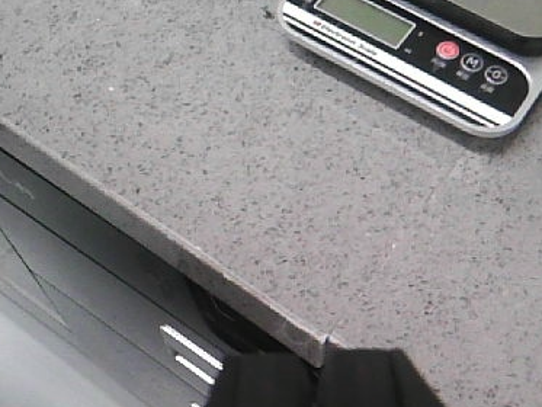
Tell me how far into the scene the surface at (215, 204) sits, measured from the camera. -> 35.9 cm.
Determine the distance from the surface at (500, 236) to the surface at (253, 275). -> 12.3 cm.
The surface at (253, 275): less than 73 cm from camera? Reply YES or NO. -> YES.
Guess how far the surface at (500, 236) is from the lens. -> 35.0 cm.
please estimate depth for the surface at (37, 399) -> 118.5 cm.
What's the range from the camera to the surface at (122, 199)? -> 36.0 cm.
